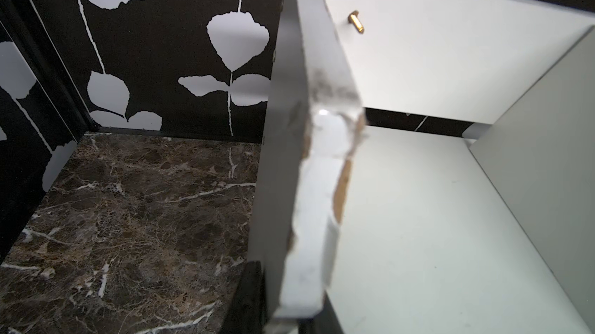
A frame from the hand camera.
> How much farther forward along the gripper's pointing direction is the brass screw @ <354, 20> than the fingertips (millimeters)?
88
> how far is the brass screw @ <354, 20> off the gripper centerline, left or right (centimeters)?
4.2 to the right
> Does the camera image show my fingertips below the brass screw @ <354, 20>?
yes
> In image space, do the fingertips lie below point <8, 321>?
no
